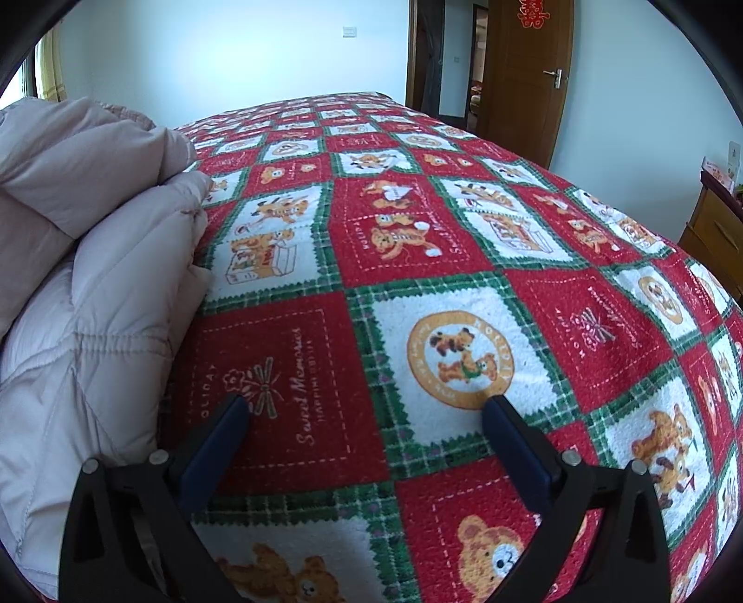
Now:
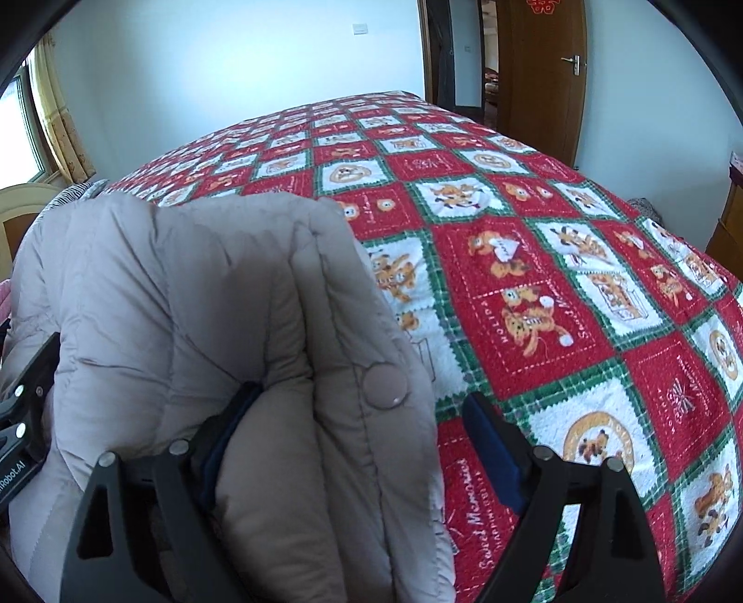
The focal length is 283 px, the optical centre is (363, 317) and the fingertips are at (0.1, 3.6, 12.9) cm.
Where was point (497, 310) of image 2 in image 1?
[367, 228]
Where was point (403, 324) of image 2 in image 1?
[281, 236]
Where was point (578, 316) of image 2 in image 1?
[454, 237]
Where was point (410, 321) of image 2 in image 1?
[288, 234]
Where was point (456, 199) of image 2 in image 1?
[370, 163]
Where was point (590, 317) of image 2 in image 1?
[468, 239]
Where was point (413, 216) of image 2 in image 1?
[326, 174]
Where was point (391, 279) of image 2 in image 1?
[286, 211]
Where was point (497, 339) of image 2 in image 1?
[359, 246]
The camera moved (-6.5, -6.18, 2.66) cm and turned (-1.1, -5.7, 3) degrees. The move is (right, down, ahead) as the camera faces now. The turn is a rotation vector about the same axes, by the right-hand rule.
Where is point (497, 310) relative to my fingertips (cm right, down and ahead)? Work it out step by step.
Same point in image 1: (367, 228)
Lens distortion: too large to triangulate
Depth ≈ 16.3 cm
Right of the camera ≈ 8.3 cm
Down from the camera ≈ -0.4 cm
From the fingertips = (right, down, depth) − fingertips = (8.3, -0.4, 16.3) − (0.1, 3.6, 12.9) = (8.2, -4.0, 3.4) cm
Would closing now pinch that exact spot? no
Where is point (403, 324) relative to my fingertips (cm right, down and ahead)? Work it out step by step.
Same point in image 1: (281, 236)
Lens distortion: small
With the camera's turn undone = (281, 236) rotated by (1.1, 5.7, -3) degrees = (306, 236)
Parallax in x = 306 − 403 = -97 px
Pixels from centre = 306 − 363 = -57 px
Depth = (focal length × move right − pixels from centre × move ahead) / parallax = (283 × (-6.5) − (-57) × 2.66) / (-97) = (-1839.5 − (-151.62)) / (-97) = -1687.88 / (-97) = 17.4 cm
Right of the camera = (x − centre x) × depth / focal length = (403 − 363) × 17.4 / 283 = 2.5 cm
Down from the camera = (y − centre y) × depth / focal length = (324 − 317) × 17.4 / 283 = 0.4 cm
From the fingertips = (right, down, depth) − fingertips = (2.5, 0.4, 17.4) − (0.1, 3.6, 12.9) = (2.4, -3.2, 4.5) cm
Would closing now pinch that exact spot? no
